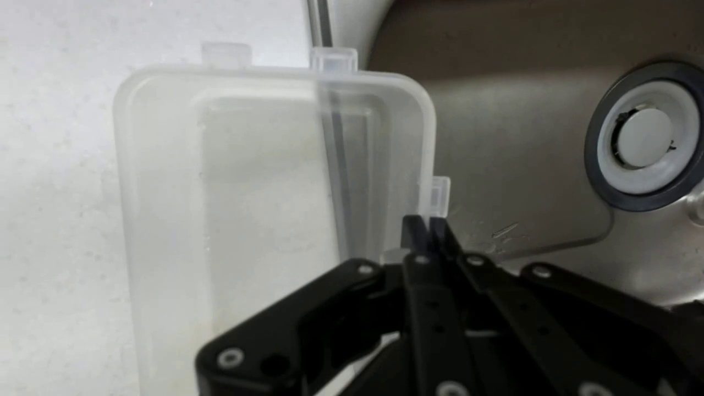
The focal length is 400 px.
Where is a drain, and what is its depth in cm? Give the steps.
Position in the image: (644, 138)
Edges: (644, 67), (644, 210)
Apparent size = 210 - 67 = 143 px
Actual size ≈ 18.3 cm
Distance from the camera = focal length * actual size / apparent size = 400 * 18.3 / 143 = 51.2 cm
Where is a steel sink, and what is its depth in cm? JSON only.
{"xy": [511, 143], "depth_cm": 46.5}
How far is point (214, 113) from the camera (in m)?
0.21
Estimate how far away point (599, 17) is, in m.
0.43
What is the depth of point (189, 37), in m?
0.22
